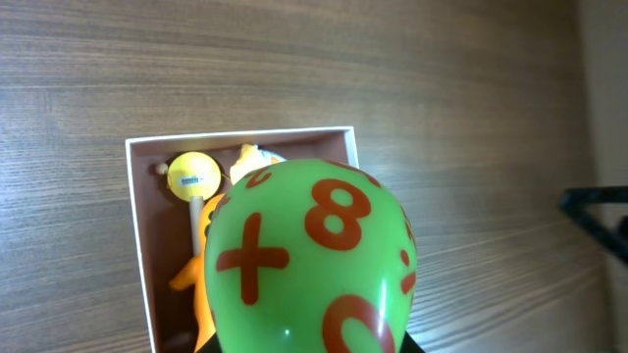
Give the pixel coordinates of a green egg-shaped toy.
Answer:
[314,256]

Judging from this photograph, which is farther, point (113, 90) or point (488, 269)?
point (488, 269)

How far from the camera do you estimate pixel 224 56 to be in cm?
34.9

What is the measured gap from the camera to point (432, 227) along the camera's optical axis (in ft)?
1.51

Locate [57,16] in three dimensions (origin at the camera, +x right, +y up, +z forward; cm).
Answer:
(-23.5, 14.7, 28.7)

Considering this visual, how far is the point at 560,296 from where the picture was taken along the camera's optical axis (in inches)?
23.20

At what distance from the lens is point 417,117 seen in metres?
0.46

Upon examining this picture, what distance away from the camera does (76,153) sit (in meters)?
0.28

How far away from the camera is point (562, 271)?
23.46 inches

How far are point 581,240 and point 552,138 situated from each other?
0.707ft

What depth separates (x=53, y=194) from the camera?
0.904ft

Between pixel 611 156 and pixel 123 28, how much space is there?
887 mm

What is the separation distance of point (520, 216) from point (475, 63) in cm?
27.5

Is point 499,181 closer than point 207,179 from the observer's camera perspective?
No

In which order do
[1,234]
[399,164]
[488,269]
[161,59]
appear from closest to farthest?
[1,234] < [161,59] < [399,164] < [488,269]

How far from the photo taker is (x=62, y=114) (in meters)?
0.28

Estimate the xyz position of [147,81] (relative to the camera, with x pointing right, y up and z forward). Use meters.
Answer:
(-0.167, 0.095, 0.314)

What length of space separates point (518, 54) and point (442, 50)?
200 mm
